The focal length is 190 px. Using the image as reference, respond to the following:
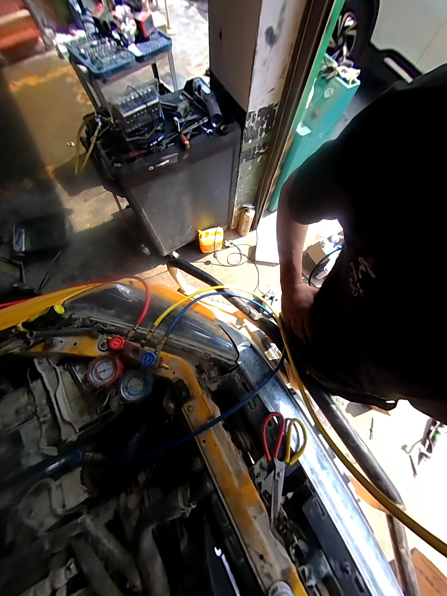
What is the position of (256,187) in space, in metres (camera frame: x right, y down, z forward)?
(0.214, -0.709, 1.210)

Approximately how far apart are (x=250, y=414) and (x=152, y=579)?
34.6 cm

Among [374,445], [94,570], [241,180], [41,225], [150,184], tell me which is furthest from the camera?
[41,225]

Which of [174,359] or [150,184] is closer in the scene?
[174,359]

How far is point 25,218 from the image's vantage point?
1411 mm

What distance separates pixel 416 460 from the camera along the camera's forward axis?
47.18 inches

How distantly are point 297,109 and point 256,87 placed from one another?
204mm

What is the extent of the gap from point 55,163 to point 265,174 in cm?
169.4

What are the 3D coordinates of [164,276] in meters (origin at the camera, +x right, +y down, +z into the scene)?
(-0.485, -0.175, 1.551)

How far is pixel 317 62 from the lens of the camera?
61.0 cm

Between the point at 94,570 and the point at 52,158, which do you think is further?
the point at 52,158

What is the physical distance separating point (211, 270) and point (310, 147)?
99.6 cm

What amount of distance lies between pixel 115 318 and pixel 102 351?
0.09m

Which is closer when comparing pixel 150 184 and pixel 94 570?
pixel 94 570

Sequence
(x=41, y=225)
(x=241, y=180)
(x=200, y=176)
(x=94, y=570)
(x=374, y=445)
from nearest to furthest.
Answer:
(x=94, y=570)
(x=200, y=176)
(x=241, y=180)
(x=374, y=445)
(x=41, y=225)

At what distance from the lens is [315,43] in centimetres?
53.8

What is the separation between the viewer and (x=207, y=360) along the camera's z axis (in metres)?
0.52

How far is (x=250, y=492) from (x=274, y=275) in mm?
1366

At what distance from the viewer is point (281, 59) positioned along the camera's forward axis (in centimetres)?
57.3

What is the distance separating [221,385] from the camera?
516 mm

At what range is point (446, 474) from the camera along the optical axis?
3.780ft

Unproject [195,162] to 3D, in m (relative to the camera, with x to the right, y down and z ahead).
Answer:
(-0.132, -0.645, 0.894)

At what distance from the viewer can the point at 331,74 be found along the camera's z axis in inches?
27.72
